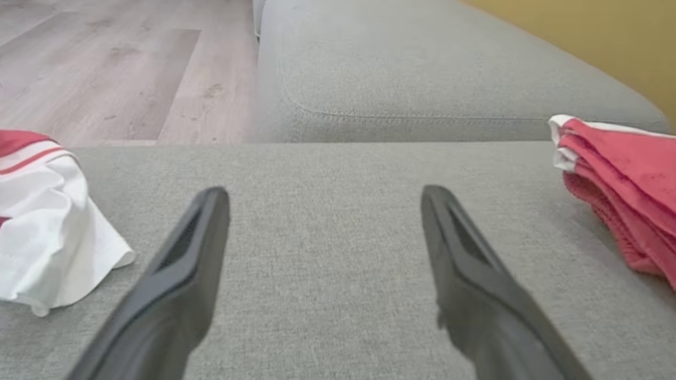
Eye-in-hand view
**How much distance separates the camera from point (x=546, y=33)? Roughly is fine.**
1061 mm

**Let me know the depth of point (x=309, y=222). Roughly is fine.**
294 mm

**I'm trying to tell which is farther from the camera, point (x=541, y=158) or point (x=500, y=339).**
Point (x=541, y=158)

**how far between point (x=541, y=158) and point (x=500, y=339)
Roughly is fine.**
361 mm

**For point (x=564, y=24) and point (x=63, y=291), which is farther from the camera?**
Point (x=564, y=24)

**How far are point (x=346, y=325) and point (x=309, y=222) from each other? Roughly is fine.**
83 mm

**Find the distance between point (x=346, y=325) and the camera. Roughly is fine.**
226 mm

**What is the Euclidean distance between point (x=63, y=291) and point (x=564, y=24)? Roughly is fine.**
1053 mm

